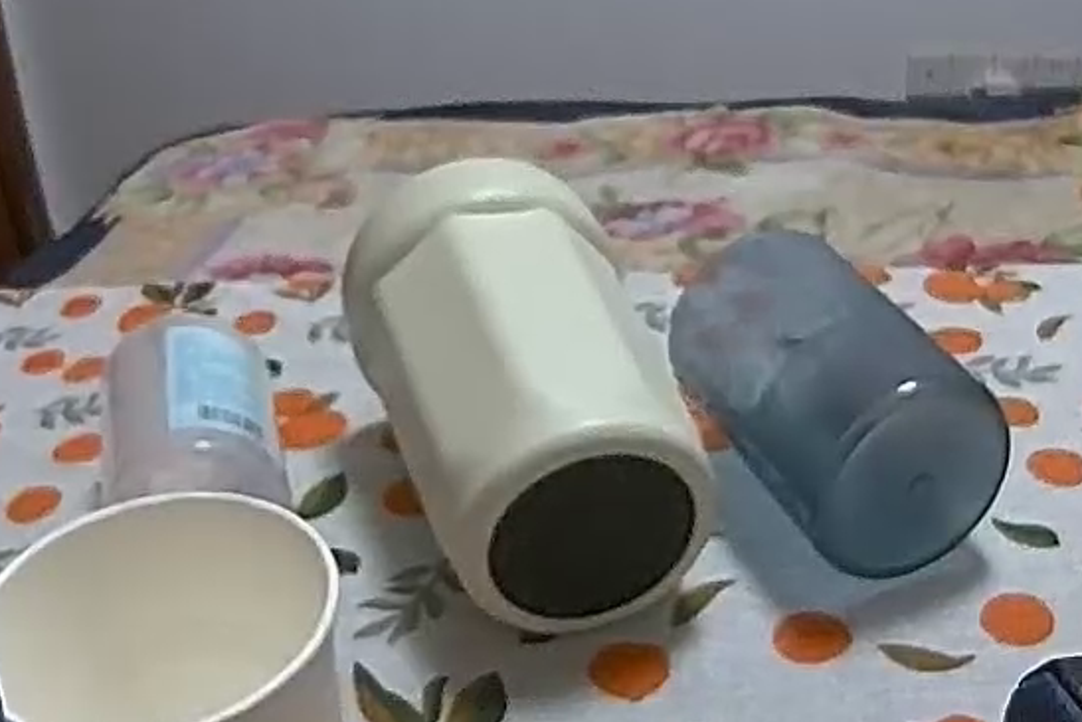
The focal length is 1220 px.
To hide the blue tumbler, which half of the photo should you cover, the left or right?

right

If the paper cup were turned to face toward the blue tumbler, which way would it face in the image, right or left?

right

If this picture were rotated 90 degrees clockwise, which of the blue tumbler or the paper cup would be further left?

the paper cup

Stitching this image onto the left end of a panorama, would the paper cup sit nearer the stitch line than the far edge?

no

